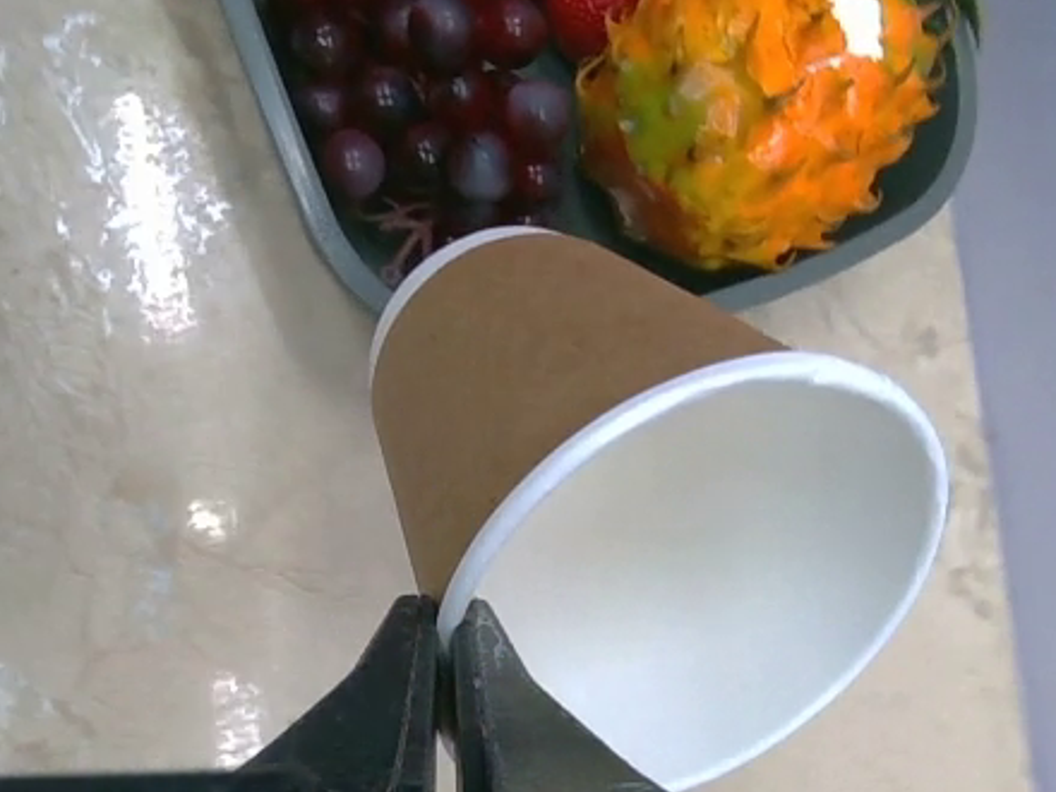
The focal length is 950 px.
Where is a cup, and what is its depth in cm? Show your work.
Location: (690, 507)
Edge pixels: (380, 325), (878, 649)
Size in the image = sqrt((878 - 380)**2 + (649 - 325)**2) = 594 px
True size ~ 11.2 cm
Depth = focal length * true size / size in the image = 950 * 11.2 / 594 = 17.9 cm
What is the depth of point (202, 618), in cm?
31.3
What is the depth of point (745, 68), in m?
0.27
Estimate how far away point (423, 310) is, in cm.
18.1
